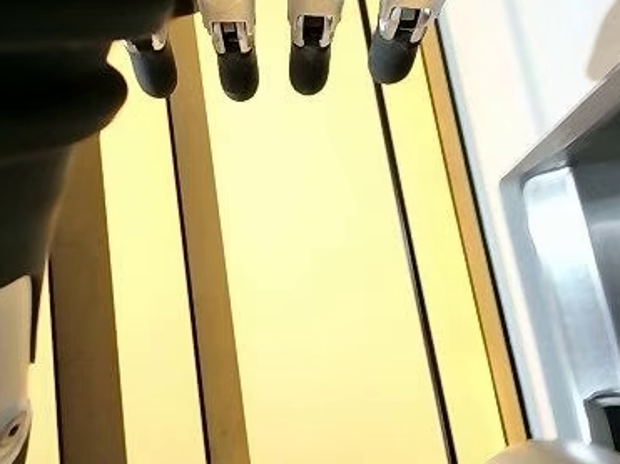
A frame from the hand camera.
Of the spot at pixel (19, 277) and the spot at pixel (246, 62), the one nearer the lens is the spot at pixel (19, 277).
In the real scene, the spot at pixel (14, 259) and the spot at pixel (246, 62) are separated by 5 inches, point to point.
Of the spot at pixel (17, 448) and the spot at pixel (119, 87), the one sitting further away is the spot at pixel (17, 448).
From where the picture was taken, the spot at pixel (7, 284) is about 3 inches away.
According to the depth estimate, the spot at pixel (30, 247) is 3 inches from the camera.
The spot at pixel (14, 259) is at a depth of 3 inches.
